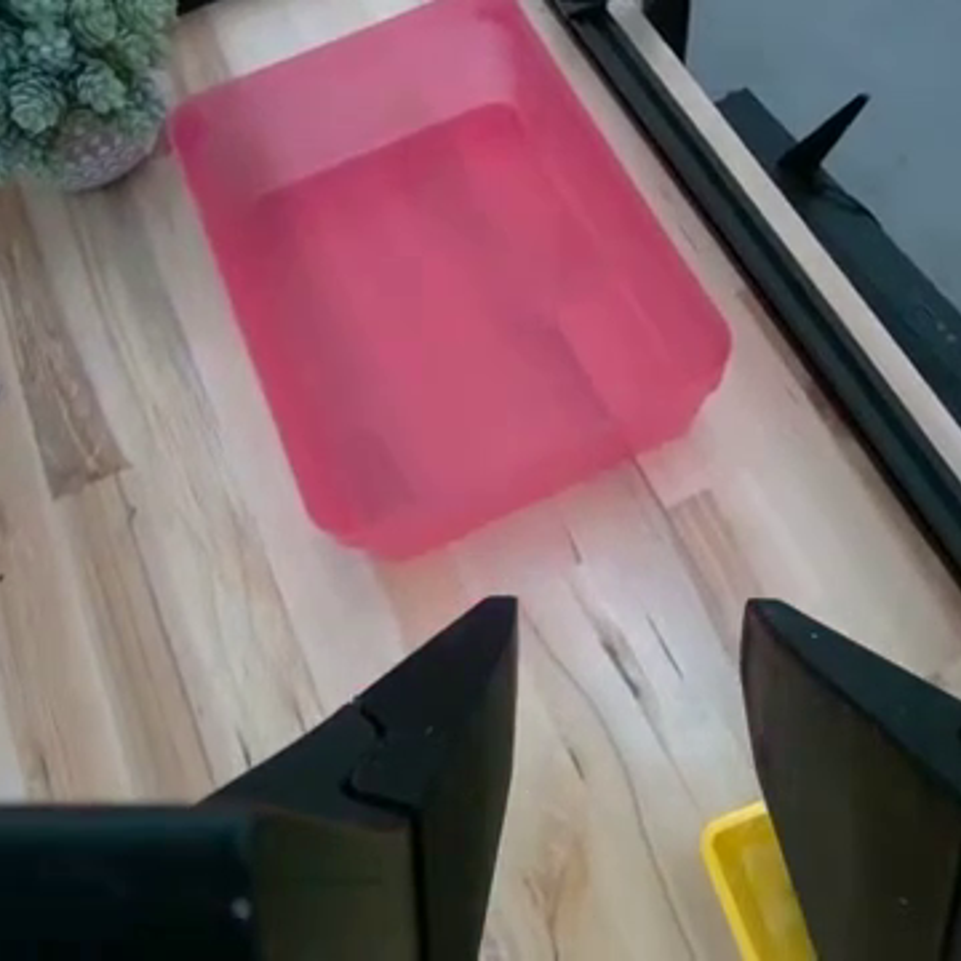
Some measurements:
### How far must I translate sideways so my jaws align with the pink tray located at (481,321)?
Left: 0.048 m

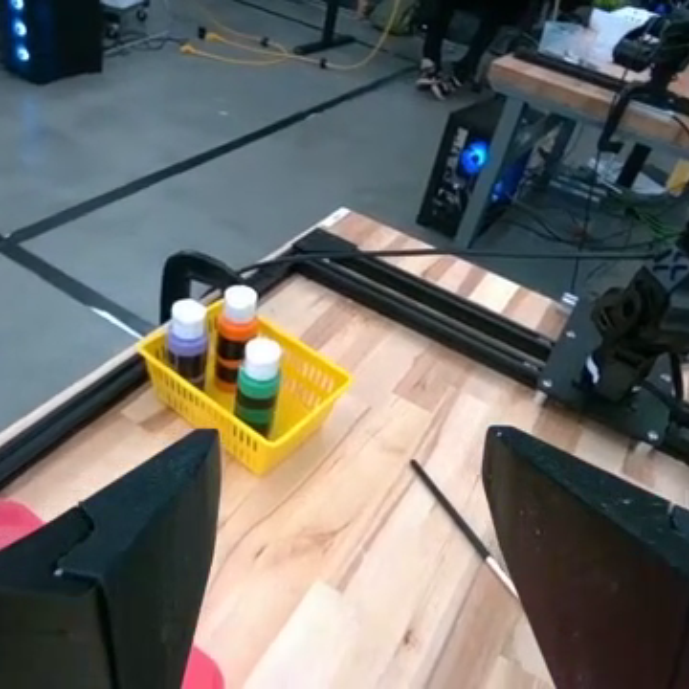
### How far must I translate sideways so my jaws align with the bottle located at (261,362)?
Left: 0.046 m

